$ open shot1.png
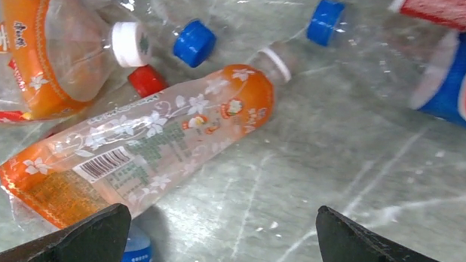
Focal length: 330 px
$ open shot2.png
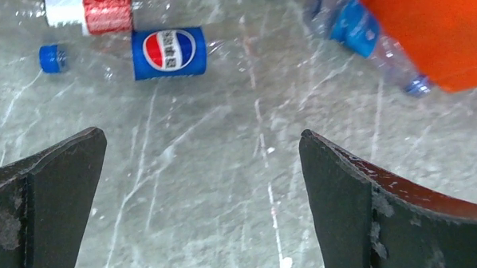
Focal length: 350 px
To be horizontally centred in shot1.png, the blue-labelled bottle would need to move left.
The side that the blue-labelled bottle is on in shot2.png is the right.
